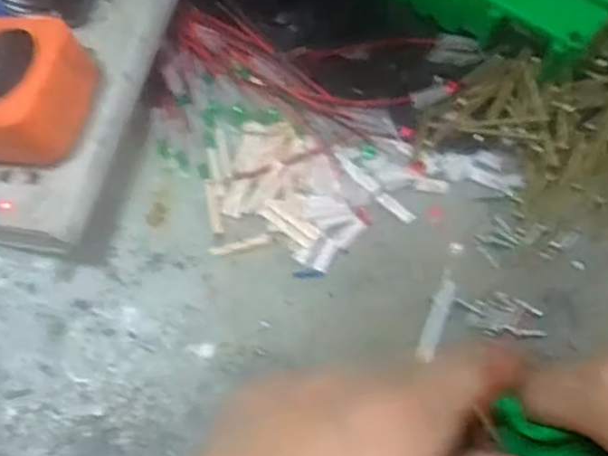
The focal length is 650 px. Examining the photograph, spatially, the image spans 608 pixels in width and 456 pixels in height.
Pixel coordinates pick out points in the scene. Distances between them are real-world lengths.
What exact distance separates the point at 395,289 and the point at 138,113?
16.4cm

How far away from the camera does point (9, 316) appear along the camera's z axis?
0.299 m

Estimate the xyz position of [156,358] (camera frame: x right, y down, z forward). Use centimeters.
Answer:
(-7.1, 6.3, 29.6)

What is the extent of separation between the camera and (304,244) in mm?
321

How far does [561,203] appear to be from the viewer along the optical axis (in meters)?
0.344

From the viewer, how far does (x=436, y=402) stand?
167mm

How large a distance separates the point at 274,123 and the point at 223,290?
0.094 metres

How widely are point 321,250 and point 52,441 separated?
0.156 meters

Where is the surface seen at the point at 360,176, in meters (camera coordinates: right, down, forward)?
(0.027, -0.025, 0.340)

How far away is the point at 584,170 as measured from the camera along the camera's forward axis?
0.349 m

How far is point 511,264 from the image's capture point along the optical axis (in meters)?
0.328

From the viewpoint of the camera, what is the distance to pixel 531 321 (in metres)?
0.315

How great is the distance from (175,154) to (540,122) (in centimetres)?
18.5

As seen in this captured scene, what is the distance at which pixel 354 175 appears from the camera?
0.340 metres

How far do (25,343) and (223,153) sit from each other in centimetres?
13.9

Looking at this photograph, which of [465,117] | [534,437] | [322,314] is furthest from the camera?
[465,117]

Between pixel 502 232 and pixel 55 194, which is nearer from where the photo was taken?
pixel 55 194

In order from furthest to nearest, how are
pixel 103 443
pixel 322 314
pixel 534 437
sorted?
1. pixel 322 314
2. pixel 103 443
3. pixel 534 437

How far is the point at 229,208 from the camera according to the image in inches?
13.01

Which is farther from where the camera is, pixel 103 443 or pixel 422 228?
pixel 422 228

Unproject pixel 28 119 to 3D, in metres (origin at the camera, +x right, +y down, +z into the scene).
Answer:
(-0.118, -0.045, 0.269)

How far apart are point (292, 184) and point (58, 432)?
6.55 inches
